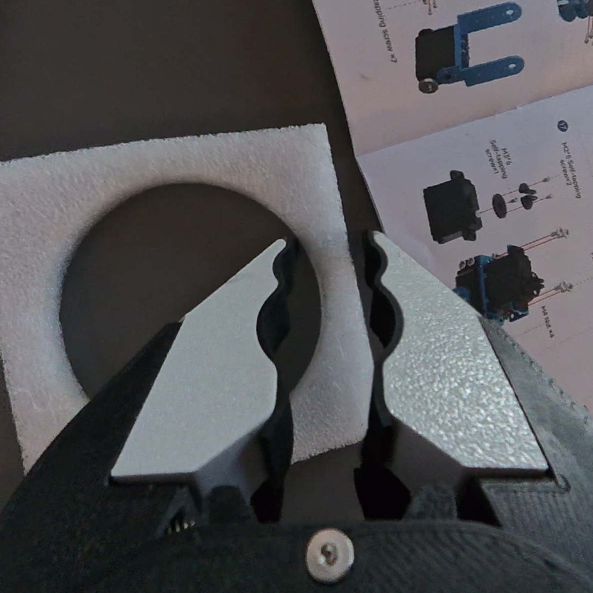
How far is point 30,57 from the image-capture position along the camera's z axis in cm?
14.3

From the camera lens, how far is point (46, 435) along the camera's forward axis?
14.4 centimetres

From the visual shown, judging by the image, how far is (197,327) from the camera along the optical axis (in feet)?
0.32

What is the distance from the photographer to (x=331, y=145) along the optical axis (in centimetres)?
15.6

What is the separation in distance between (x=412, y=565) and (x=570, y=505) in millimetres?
27

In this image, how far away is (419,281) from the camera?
4.15 inches

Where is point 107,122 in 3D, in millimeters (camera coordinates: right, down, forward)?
(-65, -62, 147)

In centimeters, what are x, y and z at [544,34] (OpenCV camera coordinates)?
(10.5, -11.1, 15.3)

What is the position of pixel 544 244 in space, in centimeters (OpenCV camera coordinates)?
(11.1, -2.3, 16.7)

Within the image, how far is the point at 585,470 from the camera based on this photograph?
6.0 cm

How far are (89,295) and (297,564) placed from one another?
12.5cm

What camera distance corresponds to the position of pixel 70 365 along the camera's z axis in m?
0.15

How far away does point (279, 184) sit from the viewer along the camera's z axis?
0.15 m

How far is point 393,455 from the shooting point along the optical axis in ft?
0.24
